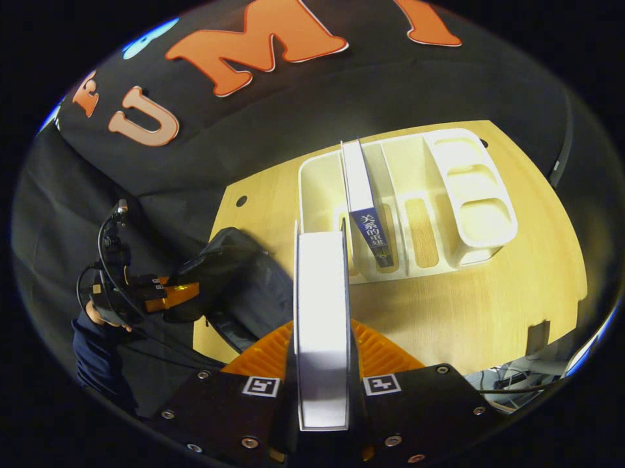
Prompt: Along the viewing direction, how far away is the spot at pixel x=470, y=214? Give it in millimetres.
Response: 246 mm.

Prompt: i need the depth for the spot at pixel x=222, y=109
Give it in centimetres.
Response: 46.5 cm.

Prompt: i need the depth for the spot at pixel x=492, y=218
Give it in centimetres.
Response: 22.4 cm.

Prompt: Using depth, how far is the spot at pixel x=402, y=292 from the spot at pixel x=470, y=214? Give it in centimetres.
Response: 21.5 cm.

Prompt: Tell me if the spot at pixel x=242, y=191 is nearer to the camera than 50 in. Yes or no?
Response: Yes.

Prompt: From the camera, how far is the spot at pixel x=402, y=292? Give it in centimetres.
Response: 37.3 cm.

